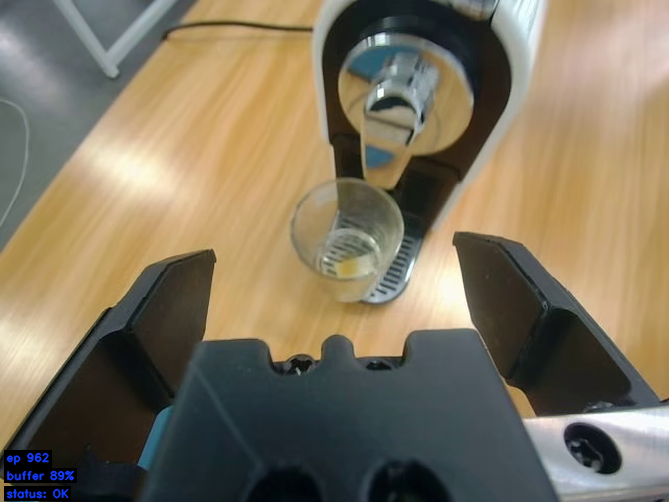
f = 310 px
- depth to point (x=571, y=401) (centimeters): 7.4
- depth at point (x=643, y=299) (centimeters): 28.1
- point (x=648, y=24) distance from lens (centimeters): 40.0
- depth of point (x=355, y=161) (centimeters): 21.8
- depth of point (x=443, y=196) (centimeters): 21.7
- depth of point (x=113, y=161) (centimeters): 34.6
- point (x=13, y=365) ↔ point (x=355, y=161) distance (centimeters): 35.9
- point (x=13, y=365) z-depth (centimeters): 27.7
